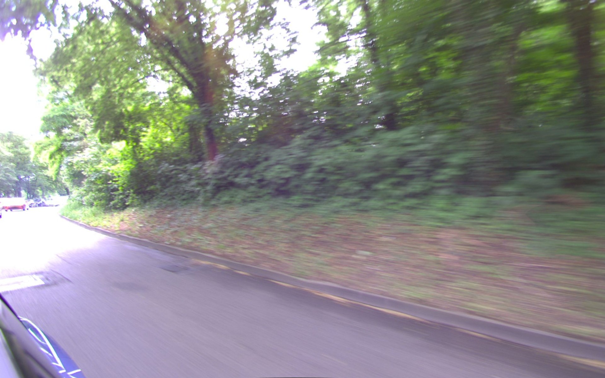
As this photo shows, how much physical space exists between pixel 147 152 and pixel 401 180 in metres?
12.5

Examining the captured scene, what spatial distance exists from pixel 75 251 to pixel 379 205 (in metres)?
8.16

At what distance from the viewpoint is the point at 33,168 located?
196 feet

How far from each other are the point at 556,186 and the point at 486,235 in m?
1.96

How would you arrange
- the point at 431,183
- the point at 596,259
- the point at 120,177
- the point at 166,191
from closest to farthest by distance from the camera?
the point at 596,259
the point at 431,183
the point at 166,191
the point at 120,177

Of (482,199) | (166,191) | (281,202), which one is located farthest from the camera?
(166,191)

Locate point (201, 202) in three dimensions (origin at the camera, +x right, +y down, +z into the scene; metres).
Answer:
(-3.33, 0.50, 10.87)

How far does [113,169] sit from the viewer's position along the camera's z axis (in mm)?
16273

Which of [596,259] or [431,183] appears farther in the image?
[431,183]

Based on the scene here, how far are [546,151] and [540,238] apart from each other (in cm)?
188

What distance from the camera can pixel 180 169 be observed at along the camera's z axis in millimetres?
12396

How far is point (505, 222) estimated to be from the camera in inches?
195

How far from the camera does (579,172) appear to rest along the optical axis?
17.0ft

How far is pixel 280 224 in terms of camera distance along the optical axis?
7600mm

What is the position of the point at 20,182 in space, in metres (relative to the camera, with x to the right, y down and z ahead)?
(-49.96, -0.91, 56.58)

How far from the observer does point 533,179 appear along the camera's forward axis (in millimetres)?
5410

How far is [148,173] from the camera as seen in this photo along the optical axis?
14042mm

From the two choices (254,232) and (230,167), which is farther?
(230,167)

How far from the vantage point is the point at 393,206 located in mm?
6510

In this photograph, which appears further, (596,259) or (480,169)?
(480,169)

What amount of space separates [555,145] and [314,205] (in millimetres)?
4830

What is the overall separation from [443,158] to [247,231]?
4666mm

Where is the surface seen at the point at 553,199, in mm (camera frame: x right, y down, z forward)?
(4132, 188, 5076)
